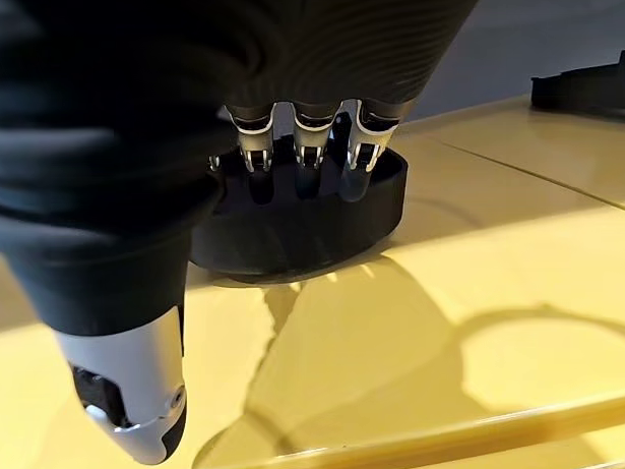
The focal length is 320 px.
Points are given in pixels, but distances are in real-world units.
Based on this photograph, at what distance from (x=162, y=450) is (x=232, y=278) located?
0.12 metres

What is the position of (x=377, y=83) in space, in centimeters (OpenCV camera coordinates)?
(1.6, -3.8, 8.4)

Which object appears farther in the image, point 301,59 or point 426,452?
point 426,452

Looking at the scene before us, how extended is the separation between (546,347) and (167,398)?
12.6 cm

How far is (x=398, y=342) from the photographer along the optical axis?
13.2 cm

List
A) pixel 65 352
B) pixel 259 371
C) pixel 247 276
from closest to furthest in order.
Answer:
pixel 65 352 < pixel 259 371 < pixel 247 276

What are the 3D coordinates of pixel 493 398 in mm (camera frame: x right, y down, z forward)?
(58, 53, 104)

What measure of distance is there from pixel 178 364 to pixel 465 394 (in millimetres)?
92

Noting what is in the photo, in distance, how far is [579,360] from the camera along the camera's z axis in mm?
110

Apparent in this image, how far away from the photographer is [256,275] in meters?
0.18

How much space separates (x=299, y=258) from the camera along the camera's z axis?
176mm

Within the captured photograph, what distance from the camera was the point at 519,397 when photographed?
0.10m

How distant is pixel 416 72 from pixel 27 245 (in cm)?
8.8

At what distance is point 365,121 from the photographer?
0.430 feet

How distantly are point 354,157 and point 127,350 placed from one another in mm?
120

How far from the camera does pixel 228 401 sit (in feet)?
0.39

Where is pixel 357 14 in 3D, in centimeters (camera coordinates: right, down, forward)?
(0.8, -3.9, 6.0)

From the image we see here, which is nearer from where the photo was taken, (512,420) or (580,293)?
(512,420)

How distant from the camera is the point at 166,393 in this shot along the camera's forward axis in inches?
2.76

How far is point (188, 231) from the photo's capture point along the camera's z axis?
0.06 meters

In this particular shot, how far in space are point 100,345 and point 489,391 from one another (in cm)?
11.4

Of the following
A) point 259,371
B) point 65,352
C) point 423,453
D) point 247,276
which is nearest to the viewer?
point 65,352
